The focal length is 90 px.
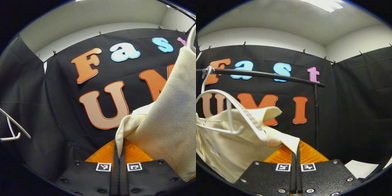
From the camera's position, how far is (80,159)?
0.538 metres

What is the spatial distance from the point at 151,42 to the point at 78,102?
0.824 metres

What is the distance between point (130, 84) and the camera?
525 mm

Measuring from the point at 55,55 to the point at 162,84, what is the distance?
1144mm

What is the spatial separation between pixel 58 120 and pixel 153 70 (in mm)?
822

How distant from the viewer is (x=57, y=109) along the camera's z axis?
2.200 ft

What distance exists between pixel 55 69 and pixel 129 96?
763 mm

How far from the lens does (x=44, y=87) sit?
0.704 meters

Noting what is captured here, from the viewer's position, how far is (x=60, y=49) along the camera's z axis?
91.8cm

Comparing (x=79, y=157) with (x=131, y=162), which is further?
(x=79, y=157)

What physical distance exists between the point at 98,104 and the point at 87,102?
0.082 meters

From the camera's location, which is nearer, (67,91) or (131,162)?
(131,162)

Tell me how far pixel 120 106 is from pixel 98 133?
27.3cm

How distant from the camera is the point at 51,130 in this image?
552mm

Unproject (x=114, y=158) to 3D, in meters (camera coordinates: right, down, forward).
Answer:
(0.014, 0.081, 0.079)

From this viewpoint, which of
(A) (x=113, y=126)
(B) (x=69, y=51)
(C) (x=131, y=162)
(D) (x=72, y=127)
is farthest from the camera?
(B) (x=69, y=51)

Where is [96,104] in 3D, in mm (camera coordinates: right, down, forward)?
(-11, 50, 580)

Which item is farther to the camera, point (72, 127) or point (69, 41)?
point (69, 41)

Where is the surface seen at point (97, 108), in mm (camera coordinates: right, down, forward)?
(-2, 80, 574)

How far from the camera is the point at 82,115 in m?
0.635

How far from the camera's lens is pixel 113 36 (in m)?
0.655

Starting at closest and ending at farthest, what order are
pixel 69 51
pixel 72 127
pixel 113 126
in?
1. pixel 113 126
2. pixel 72 127
3. pixel 69 51

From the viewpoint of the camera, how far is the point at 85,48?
725mm
